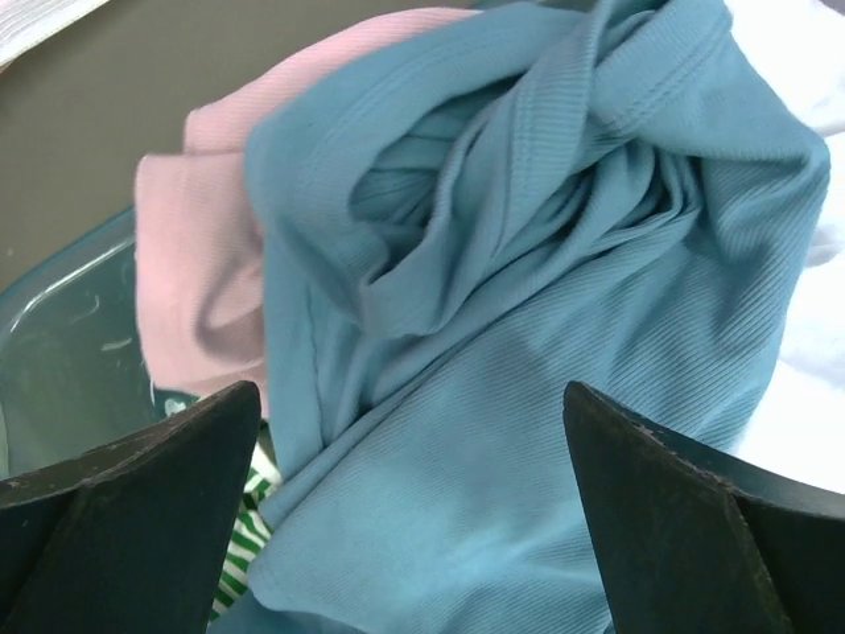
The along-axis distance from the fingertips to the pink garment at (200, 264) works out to 6 centimeters.
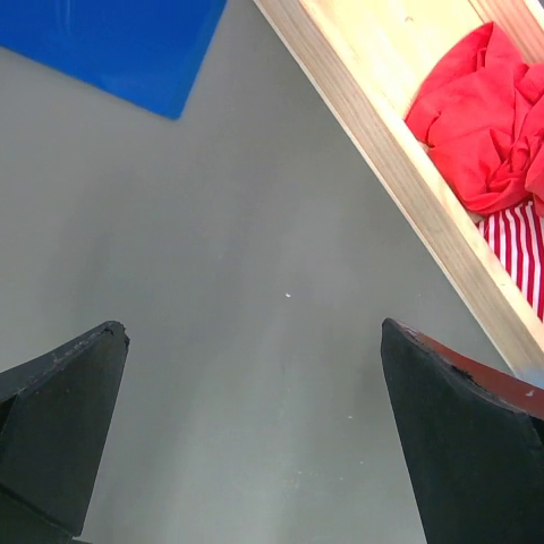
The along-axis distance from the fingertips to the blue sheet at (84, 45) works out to 30 centimeters.
